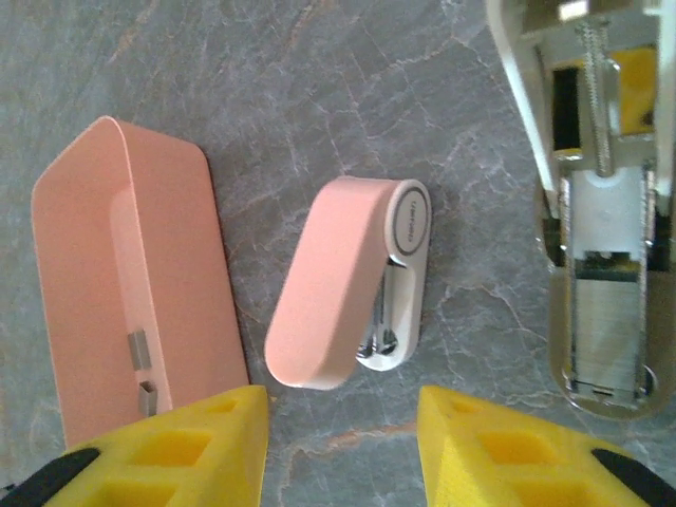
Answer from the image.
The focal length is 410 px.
Operator: sideways + vertical offset from gripper axis to the beige open stapler at [602, 285]
I need it in inches. Answer in a sentence.
Robot: Aiming the tool tip at the beige open stapler at [602, 285] without moving forward requires 2.3in right and 1.0in up.
Operator: Is the pink tray at [169, 243] leftward or rightward of the gripper? Answer in a sentence.
Robot: The side of the gripper that the pink tray at [169, 243] is on is the left.
Operator: how far in front of the tool tip is the pink tray at [169, 243], along the approach
I need it in inches. Answer in a sentence.
Robot: Along the gripper's pointing direction, the pink tray at [169, 243] lies ahead of the fingertips by 3.5in.
Operator: I need the approach-axis distance from the fingertips to the beige open stapler at [602, 285]. I need it in inches. Answer in a sentence.
Robot: Counting only the direction the gripper points, the beige open stapler at [602, 285] is ahead of the jaw tips by 0.4in.
